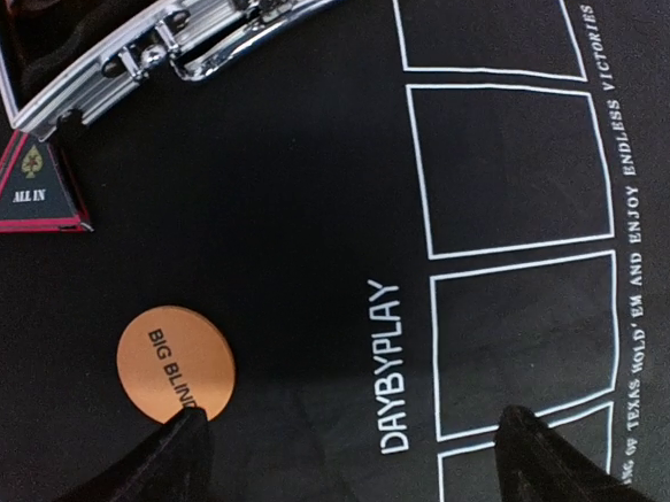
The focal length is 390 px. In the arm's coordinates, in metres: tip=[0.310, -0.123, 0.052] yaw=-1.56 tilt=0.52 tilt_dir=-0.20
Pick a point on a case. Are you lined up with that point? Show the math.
Case: at (189, 16)
Going straight down, the gripper lands at: (339, 378)
Offset right in the picture ≈ -0.054 m
Offset up in the picture ≈ 0.126 m
Picture right, in the arm's axes = (cos(yaw), sin(yaw)) = (cos(-1.56), sin(-1.56)) = (0.011, -1.000)
Picture up, in the arm's axes = (-sin(yaw), cos(yaw)) = (1.000, 0.011)
Move = offset right × picture right + offset up × picture up = -0.054 × (0.011, -1.000) + 0.126 × (1.000, 0.011) = (0.125, 0.055) m
New position = tip + move = (0.310, -0.123) + (0.125, 0.055) = (0.435, -0.068) m
Distance to move = √(0.125² + 0.055²) = 0.137 m
Lined up (within 0.02 m)? 0.137 ≥ 0.02, so no
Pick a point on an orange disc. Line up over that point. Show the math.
Orange disc: at (174, 357)
Going straight down, the gripper lands at: (339, 378)
Offset right in the picture ≈ -0.063 m
Offset up in the picture ≈ 0.007 m
Picture right, in the arm's axes = (cos(yaw), sin(yaw)) = (cos(-1.56), sin(-1.56)) = (0.011, -1.000)
Picture up, in the arm's axes = (-sin(yaw), cos(yaw)) = (1.000, 0.011)
Move = offset right × picture right + offset up × picture up = -0.063 × (0.011, -1.000) + 0.007 × (1.000, 0.011) = (0.006, 0.063) m
New position = tip + move = (0.310, -0.123) + (0.006, 0.063) = (0.316, -0.060) m
Distance to move = √(0.006² + 0.063²) = 0.063 m
Lined up to begin with (within 0.02 m)? 0.063 ≥ 0.02, so no
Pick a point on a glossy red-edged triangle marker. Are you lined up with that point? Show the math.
Glossy red-edged triangle marker: at (32, 192)
Going straight down, the gripper lands at: (339, 378)
Offset right in the picture ≈ -0.130 m
Offset up in the picture ≈ 0.071 m
Picture right, in the arm's axes = (cos(yaw), sin(yaw)) = (cos(-1.56), sin(-1.56)) = (0.011, -1.000)
Picture up, in the arm's axes = (-sin(yaw), cos(yaw)) = (1.000, 0.011)
Move = offset right × picture right + offset up × picture up = -0.130 × (0.011, -1.000) + 0.071 × (1.000, 0.011) = (0.070, 0.131) m
New position = tip + move = (0.310, -0.123) + (0.070, 0.131) = (0.380, 0.008) m
Distance to move = √(0.070² + 0.131²) = 0.149 m
Lined up (within 0.02 m)? 0.149 ≥ 0.02, so no
